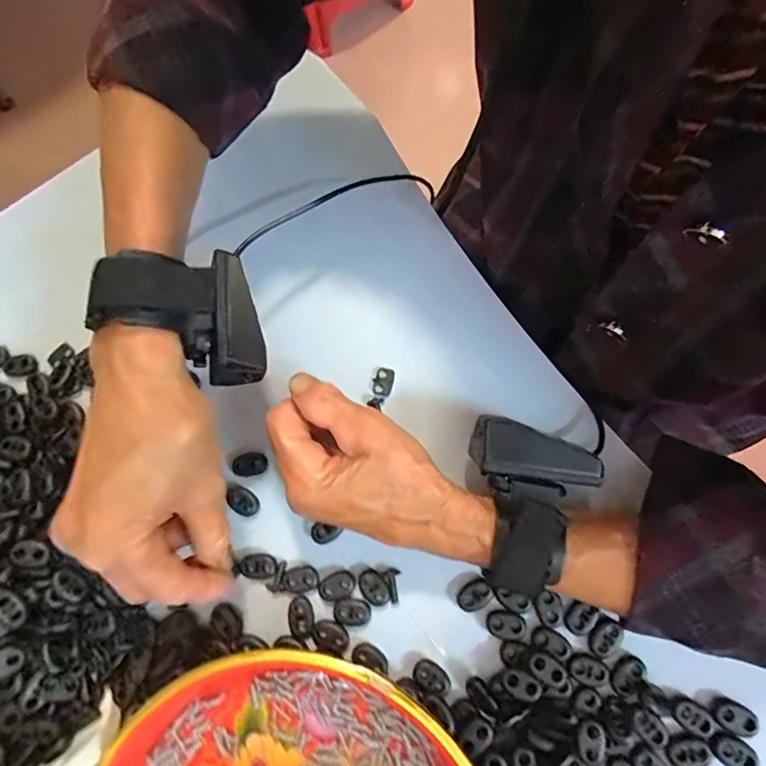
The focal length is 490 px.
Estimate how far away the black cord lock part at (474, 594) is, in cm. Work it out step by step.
Edges: (459, 606), (488, 584)
Actual size ≈ 2.1 cm
Size in the image = √((488 − 459)² + (606 − 584)²) = 36 px
Depth = focal length × actual size ÷ size in the image = 490 × 2.1 ÷ 36 = 28.6 cm
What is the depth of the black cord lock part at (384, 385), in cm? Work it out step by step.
Edges: (383, 367), (383, 398)
Actual size ≈ 2.0 cm
Size in the image = 398 − 367 = 31 px
Depth = focal length × actual size ÷ size in the image = 490 × 2.0 ÷ 31 = 31.6 cm
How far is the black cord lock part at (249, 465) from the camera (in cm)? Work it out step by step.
Edges: (230, 464), (268, 464)
Actual size ≈ 2.4 cm
Size in the image = 268 − 230 = 38 px
Depth = focal length × actual size ÷ size in the image = 490 × 2.4 ÷ 38 = 30.9 cm
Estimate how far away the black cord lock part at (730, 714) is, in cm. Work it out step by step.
Edges: (709, 701), (756, 732)
Actual size ≈ 2.9 cm
Size in the image = √((756 − 709)² + (732 − 701)²) = 56 px
Depth = focal length × actual size ÷ size in the image = 490 × 2.9 ÷ 56 = 25.4 cm
